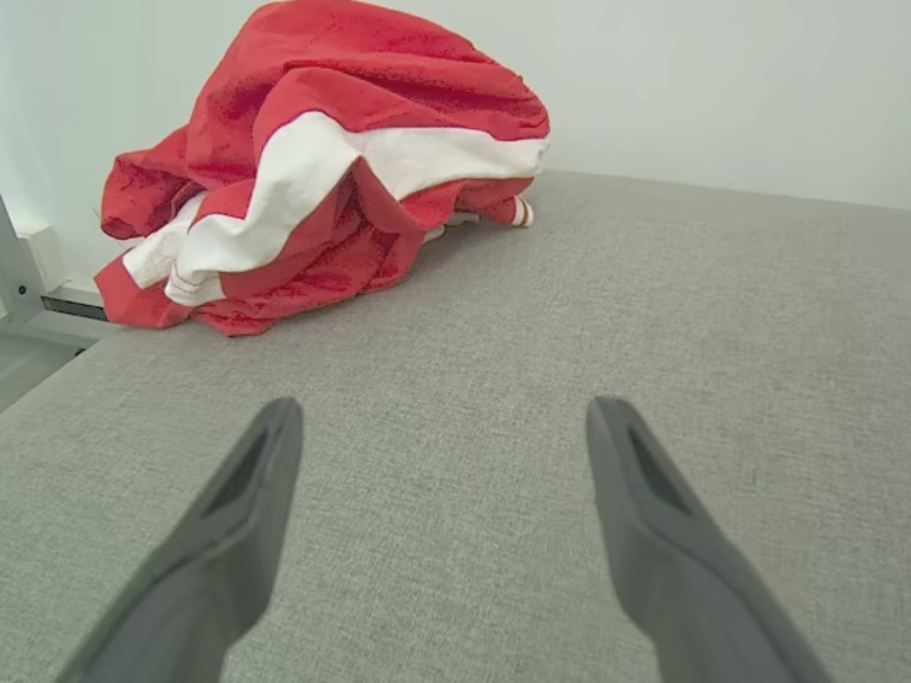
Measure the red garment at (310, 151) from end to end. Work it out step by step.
Actual size ≈ 25.3 cm
Edge pixels: (103, 226), (518, 77)
Size in the image = √((518 - 103)² + (226 - 77)²) = 441 px
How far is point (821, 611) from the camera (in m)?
0.219
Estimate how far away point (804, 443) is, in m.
0.269
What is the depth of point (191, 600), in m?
0.075
